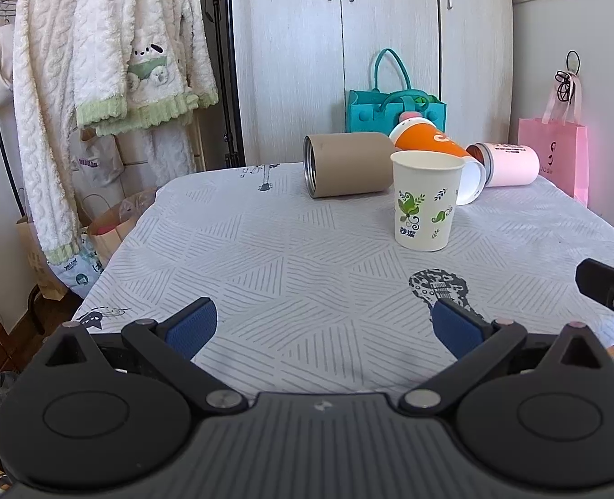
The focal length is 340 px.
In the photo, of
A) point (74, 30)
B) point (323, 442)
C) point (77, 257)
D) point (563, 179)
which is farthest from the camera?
point (77, 257)

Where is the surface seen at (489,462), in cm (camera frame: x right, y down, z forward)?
(2.9, 3.6, 4.1)

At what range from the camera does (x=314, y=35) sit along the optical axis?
0.898 metres

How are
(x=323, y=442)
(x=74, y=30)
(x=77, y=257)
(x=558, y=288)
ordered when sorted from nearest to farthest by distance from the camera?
(x=323, y=442)
(x=558, y=288)
(x=74, y=30)
(x=77, y=257)

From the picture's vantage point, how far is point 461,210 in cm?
36.2

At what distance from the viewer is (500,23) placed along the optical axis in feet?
2.934

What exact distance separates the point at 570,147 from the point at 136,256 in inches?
41.84

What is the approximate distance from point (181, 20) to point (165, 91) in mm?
288

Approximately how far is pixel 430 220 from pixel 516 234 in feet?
0.401

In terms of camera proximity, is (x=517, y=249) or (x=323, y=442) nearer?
(x=323, y=442)

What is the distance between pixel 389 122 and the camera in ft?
2.864

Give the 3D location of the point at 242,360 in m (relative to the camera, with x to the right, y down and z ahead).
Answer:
(-0.040, 0.068, 0.199)

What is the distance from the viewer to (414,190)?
26.2 centimetres

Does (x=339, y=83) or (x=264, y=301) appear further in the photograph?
(x=339, y=83)

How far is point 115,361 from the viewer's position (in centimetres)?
8.5

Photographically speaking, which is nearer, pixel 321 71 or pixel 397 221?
pixel 397 221

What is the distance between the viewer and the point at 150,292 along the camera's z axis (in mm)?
260

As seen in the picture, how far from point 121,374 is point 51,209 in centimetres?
87.4

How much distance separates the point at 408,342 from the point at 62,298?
1353 millimetres

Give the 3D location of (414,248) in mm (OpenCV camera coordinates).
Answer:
(96, 0, 293)

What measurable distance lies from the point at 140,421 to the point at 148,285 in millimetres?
239

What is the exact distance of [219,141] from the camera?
1.318 metres

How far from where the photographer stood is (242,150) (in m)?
1.065
